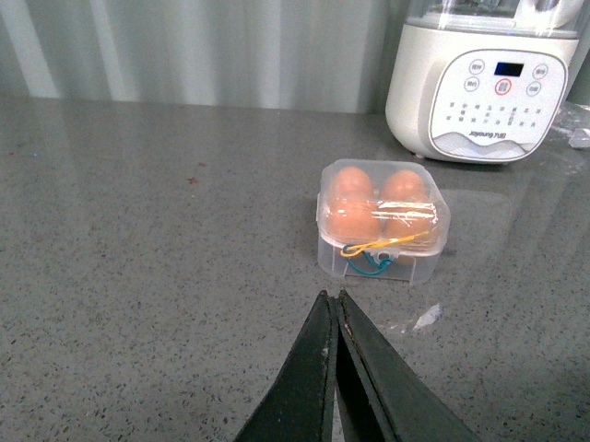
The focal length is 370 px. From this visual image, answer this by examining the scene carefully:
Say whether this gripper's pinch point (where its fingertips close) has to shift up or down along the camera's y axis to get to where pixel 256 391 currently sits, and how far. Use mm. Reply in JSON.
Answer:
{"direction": "down", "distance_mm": 69}

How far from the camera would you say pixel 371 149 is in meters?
0.55

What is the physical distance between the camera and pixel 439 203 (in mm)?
282

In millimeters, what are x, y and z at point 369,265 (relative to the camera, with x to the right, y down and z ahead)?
(57, 30, 279)

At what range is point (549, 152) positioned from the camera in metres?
0.58

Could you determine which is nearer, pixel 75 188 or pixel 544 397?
pixel 544 397

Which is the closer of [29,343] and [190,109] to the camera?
[29,343]

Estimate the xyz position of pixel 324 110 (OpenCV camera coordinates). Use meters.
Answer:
(0.059, -0.228, 0.726)

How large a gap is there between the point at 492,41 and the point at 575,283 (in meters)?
0.27

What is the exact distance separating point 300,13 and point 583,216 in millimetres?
520

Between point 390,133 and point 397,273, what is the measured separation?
411 mm

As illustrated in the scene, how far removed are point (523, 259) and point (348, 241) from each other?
0.575 ft

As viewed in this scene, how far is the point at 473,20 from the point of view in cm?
42.9

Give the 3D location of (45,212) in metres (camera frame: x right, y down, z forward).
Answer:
(-0.240, -0.014, 0.352)

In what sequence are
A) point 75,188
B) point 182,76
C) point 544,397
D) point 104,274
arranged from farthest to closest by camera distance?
1. point 182,76
2. point 75,188
3. point 104,274
4. point 544,397

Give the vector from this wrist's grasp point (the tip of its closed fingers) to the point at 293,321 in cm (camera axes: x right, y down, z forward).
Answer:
(-0.9, 4.2, 14.5)

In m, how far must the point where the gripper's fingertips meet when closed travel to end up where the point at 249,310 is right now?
0.16

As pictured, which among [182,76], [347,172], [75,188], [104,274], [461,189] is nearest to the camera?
[104,274]

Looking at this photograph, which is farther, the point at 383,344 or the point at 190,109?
the point at 190,109

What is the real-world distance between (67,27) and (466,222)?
72.2 centimetres

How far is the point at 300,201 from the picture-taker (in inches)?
15.61

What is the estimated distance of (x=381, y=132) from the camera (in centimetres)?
63.9

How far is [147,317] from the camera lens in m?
0.24

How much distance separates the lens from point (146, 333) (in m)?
0.23

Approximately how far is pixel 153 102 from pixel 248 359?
0.65 m

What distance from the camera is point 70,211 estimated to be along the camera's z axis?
35.6 centimetres

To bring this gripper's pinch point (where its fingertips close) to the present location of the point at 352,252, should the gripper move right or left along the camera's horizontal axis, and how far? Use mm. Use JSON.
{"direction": "right", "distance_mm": 34}
